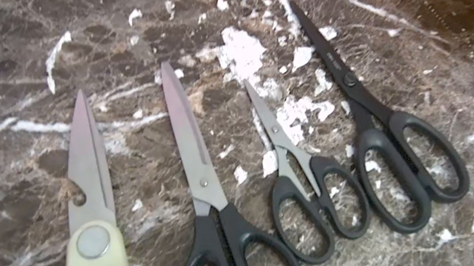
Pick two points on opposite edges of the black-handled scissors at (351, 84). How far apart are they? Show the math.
Physical size ~ 15.4 cm
Edge pixels: (302, 10), (430, 202)
Size in pixels = sqrt((430 - 302)**2 + (202 - 10)**2) = 231 px
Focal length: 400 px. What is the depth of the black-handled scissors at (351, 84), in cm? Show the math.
Depth = focal length * physical size / size in pixels = 400 * 15.4 / 231 = 26.7 cm
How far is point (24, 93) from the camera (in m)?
0.236
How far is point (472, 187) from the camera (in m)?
0.267
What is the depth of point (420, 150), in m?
0.271
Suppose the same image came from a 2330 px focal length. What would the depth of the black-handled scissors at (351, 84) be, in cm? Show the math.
Depth = focal length * physical size / size in pixels = 2330 * 15.4 / 231 = 155.3 cm
